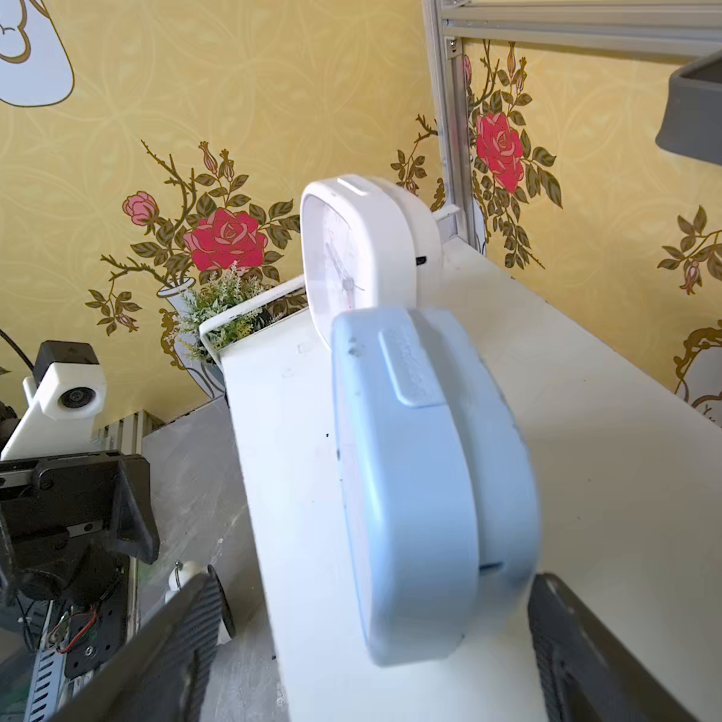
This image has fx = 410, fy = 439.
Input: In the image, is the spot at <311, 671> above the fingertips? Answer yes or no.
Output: no
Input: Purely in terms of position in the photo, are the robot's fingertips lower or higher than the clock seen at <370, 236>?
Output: lower
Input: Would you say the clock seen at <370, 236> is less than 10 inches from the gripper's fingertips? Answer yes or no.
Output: yes
